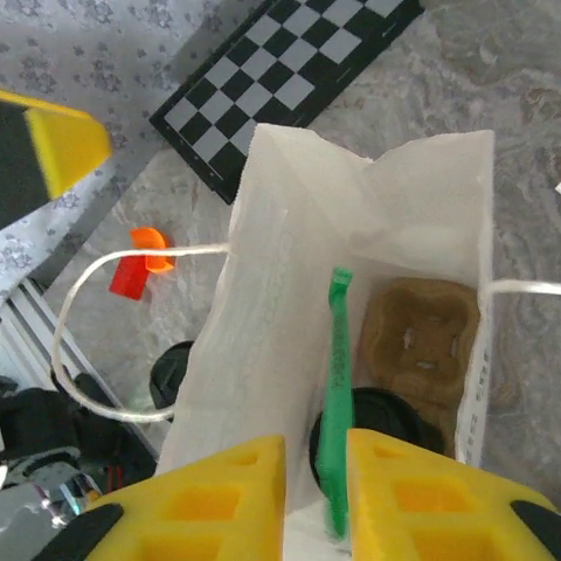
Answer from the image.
<question>Would taping a card over the left half of the image leave the coffee seen at (385, 411) mostly uncovered?
a. yes
b. no</question>
<answer>a. yes</answer>
<question>Which side edge of the image, right or left, would the coffee seen at (385, 411) reach first if pushed sideways along the shortest route out?
a. right
b. left</question>
<answer>a. right</answer>
<question>If the pulp tray seen at (421, 339) were slid sideways to the nearer side edge of the photo, which edge would it reach, left or right?
a. left
b. right</question>
<answer>b. right</answer>
<question>Where should a highlight box go to cover the pulp tray seen at (421, 339), left or right?
a. left
b. right</question>
<answer>b. right</answer>
